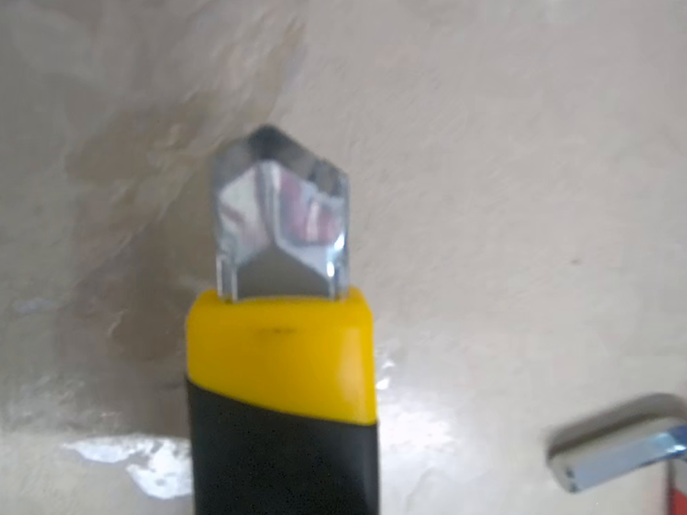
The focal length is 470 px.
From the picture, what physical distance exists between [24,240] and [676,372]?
0.18 meters

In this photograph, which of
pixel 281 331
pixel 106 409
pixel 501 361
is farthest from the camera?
pixel 501 361

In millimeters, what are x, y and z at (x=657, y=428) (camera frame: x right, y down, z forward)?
(89, 47, 145)

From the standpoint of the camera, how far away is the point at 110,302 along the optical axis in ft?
0.32

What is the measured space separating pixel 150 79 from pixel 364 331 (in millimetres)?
62

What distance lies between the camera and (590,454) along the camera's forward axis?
0.458 feet

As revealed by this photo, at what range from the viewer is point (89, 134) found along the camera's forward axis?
0.09 metres

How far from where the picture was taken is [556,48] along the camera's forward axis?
0.374ft

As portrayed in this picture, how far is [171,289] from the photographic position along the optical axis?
0.327 feet

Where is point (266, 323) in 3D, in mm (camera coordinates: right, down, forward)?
(-13, 10, 76)

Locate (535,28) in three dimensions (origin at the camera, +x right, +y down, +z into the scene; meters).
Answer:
(0.041, -0.046, 0.112)

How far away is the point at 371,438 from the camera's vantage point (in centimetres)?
8.0

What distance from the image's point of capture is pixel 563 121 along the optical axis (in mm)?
119

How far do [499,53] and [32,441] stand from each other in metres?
0.13

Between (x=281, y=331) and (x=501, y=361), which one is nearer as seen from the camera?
(x=281, y=331)

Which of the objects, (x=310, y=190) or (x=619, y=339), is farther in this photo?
(x=619, y=339)

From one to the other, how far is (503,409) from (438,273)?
4.5 cm

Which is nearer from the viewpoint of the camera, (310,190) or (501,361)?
(310,190)

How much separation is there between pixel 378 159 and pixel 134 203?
2.12 inches

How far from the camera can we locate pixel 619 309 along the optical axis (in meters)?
0.14

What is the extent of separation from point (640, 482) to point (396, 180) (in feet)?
0.41

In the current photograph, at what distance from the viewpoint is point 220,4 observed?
0.299 ft

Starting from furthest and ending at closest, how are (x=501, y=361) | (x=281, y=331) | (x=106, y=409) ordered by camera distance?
(x=501, y=361), (x=106, y=409), (x=281, y=331)
